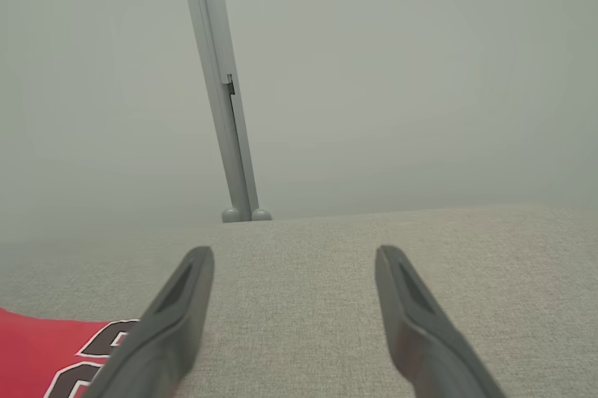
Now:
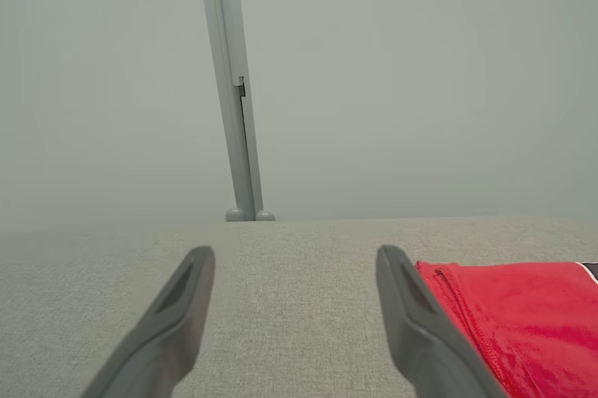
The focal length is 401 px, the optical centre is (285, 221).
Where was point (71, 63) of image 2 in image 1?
[57, 69]
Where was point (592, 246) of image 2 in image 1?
[593, 232]
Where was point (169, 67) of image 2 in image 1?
[156, 68]
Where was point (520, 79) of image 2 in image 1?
[514, 63]
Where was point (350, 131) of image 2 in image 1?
[342, 125]
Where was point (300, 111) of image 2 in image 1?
[291, 107]
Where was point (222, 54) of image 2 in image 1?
[209, 52]
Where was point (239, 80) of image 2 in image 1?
[227, 78]
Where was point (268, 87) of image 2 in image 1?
[257, 84]
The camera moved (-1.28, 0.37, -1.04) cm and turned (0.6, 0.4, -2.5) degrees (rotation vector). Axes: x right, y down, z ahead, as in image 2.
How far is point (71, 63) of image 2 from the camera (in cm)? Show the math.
In image 1: (57, 69)
Lens distortion: small
With the camera's turn undone = (57, 69) rotated by (-0.6, -0.4, 2.5) degrees = (61, 63)
Disparity in x = 61 − 71 = -10 px
Pixels from centre = 61 − 285 = -224 px
Depth = (focal length × move right − pixels from centre × move ahead) ÷ disparity = (401 × (-1.28) − (-224) × (-1.04)) ÷ (-10) = (-513.28 − 232.96) ÷ (-10) = -746.24 ÷ (-10) = 74.6 cm
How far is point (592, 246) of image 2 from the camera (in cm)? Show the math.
In image 1: (593, 232)
Lens distortion: too large to triangulate
Depth ≈ 42.2 cm
